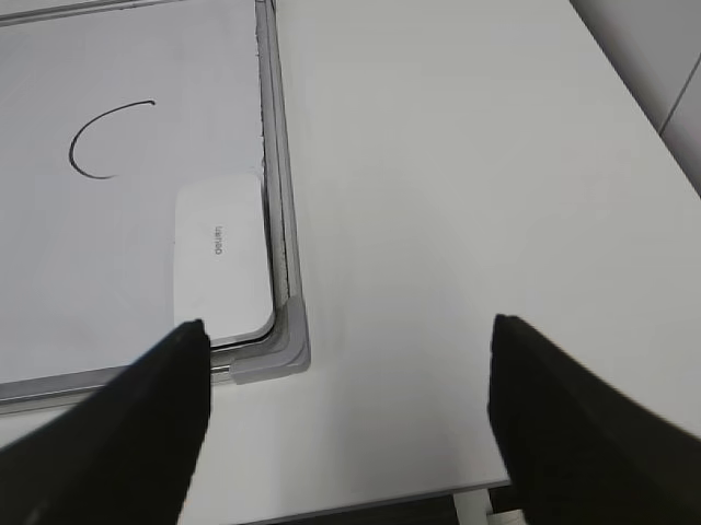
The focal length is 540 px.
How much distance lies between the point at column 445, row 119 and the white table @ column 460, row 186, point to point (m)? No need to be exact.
I get 0.08 m.
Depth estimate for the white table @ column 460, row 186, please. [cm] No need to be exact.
It's 42 cm away.
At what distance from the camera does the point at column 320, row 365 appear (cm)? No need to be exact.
The depth is 34 cm.
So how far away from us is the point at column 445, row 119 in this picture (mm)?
466 mm from the camera.
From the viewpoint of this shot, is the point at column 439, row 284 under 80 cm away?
Yes
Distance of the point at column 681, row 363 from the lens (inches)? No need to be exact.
That's 13 in.
